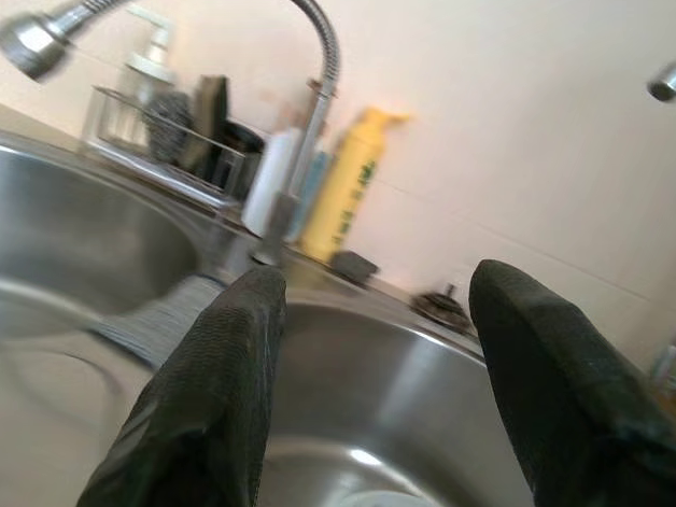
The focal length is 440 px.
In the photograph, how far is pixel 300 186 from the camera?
0.439 meters

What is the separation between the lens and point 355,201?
50.9 cm

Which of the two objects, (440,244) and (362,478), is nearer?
(362,478)

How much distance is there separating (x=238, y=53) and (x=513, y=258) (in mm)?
414

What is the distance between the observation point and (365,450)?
0.452m

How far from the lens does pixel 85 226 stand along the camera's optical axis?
19.14 inches

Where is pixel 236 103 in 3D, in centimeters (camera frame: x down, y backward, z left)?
(-18.6, -53.8, 12.6)

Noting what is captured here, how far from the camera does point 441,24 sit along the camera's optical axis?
48.2 cm

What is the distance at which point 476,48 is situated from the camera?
0.482 m

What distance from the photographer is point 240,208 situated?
1.676 feet

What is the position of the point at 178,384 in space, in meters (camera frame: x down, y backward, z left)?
(0.018, -0.059, 0.022)

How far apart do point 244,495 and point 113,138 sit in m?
0.556

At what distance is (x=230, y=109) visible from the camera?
541mm

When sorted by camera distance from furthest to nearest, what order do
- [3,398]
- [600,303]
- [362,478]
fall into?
[600,303] → [362,478] → [3,398]

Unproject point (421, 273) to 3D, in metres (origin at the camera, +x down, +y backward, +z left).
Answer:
(0.024, -0.536, -0.103)

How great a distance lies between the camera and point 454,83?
0.491 meters

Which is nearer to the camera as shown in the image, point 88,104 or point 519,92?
point 519,92

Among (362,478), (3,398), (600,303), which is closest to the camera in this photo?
(3,398)

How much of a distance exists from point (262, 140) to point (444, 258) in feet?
0.859

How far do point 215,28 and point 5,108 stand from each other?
0.314m

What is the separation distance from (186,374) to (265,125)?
1.679 ft

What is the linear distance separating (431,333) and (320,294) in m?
0.122
